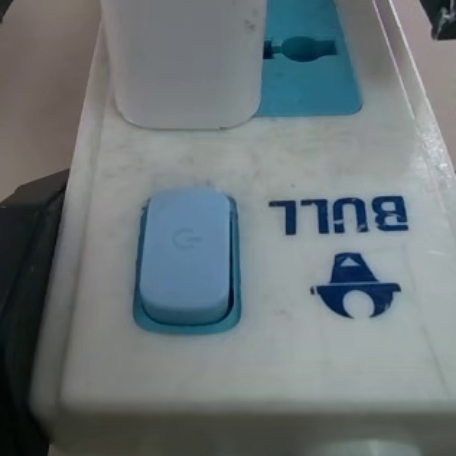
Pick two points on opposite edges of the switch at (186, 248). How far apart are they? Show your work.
Physical span: about 2.0 cm
Endpoints: (186, 186), (186, 332)
Span in pixels = 332 - 186 = 146 px
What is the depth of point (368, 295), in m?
0.07
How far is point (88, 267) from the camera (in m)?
0.07
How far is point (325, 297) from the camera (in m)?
0.07
